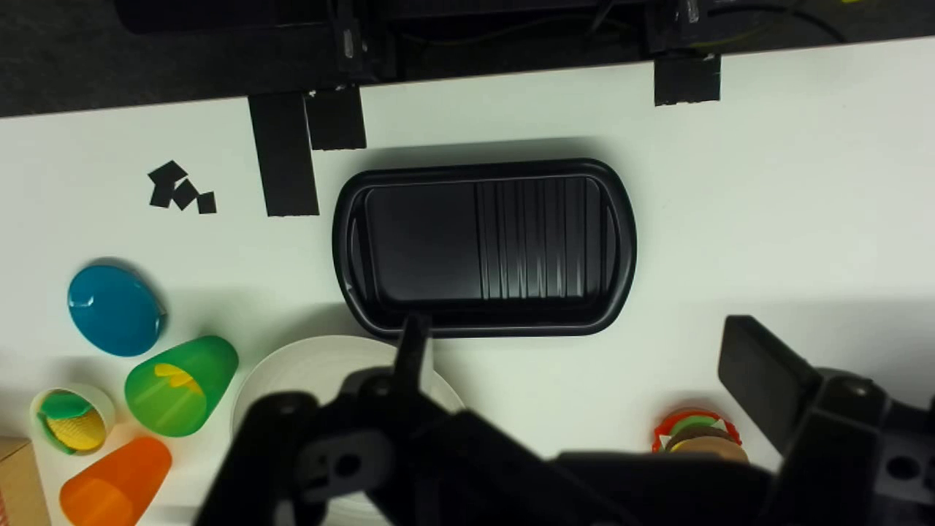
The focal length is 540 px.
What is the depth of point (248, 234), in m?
0.50
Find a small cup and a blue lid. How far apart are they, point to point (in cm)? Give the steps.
Small cup: at (73, 418), depth ≈ 52.7 cm
Blue lid: at (117, 310), depth ≈ 53.4 cm
Offset in the image plane ≈ 11.1 cm
Depth offset = 53.4 - 52.7 = 0.7 cm
Distance = √(offset in the image plane² + depth offset²) = √(11.1² + 0.7²) = 11.1 cm
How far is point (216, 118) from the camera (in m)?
0.47
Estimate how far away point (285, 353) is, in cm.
50.7
